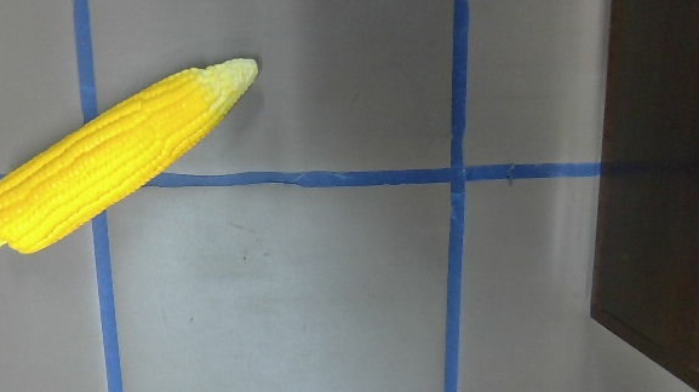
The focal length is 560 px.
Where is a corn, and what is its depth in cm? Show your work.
Pixel: (46, 199)
Endpoints: (94, 120), (138, 188)
Size in the image = sqrt((138 - 94)^2 + (188 - 120)^2) = 81 px
True size: about 4.6 cm
Distance = focal length * true size / size in the image = 560 * 4.6 / 81 = 31.8 cm
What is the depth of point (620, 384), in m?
0.426
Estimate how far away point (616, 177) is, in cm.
37.4
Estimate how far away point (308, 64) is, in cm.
36.5
